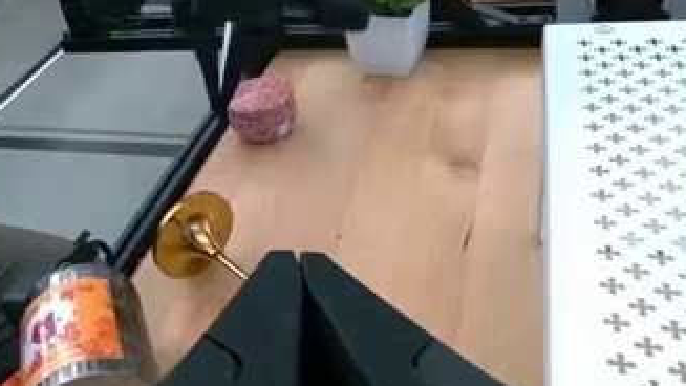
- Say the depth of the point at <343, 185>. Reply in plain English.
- The depth is 54.8 cm.
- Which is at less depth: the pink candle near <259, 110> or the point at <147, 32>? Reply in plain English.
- It's the pink candle near <259, 110>.
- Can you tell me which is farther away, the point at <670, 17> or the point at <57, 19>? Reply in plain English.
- The point at <57, 19> is further.
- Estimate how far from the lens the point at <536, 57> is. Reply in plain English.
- The point at <536, 57> sits about 67.2 cm away.
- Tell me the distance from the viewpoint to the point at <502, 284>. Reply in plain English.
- Its depth is about 45.3 cm.
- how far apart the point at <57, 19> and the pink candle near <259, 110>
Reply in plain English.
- roughly 290.4 cm
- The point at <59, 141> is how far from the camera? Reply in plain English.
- I'd say 223.5 cm.
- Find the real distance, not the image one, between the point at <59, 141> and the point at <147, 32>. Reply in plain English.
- They're about 162.1 cm apart.
